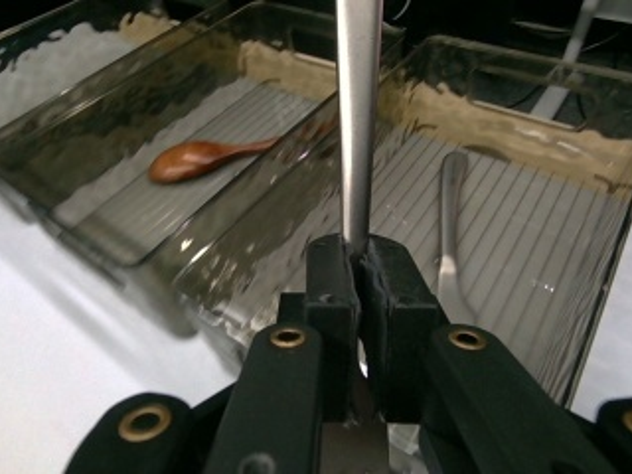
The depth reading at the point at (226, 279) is 22.2 centimetres.
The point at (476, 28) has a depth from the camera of 144.3 centimetres.
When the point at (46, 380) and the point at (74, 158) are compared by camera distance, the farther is the point at (74, 158).
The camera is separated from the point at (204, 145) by 34.9 centimetres.
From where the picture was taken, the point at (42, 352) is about 25.9 centimetres away.
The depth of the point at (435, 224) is 29.3 centimetres.
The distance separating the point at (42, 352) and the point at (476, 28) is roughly 158.2 centimetres.
